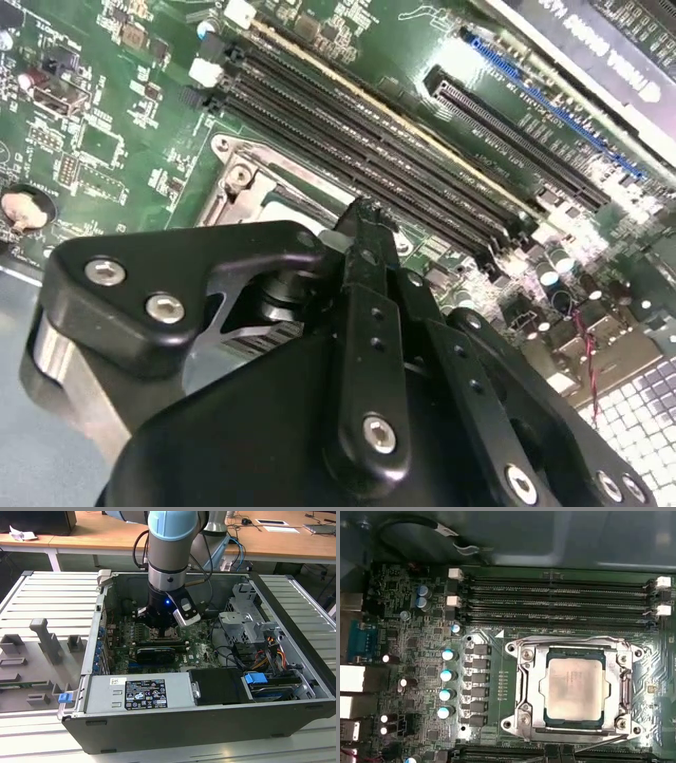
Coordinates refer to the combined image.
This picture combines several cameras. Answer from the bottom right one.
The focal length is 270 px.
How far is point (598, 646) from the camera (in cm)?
19.7
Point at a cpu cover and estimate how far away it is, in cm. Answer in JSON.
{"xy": [527, 692], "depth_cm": 19.2}
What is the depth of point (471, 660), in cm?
19.8
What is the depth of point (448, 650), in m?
0.191
